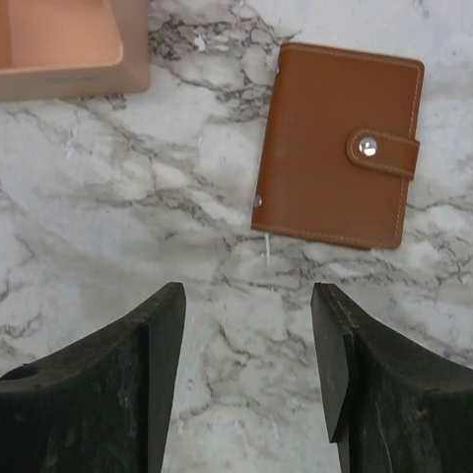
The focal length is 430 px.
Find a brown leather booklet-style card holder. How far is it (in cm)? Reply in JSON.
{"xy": [340, 142], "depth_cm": 22.9}
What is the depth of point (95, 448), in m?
0.069
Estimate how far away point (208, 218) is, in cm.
24.8
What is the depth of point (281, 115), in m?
0.231
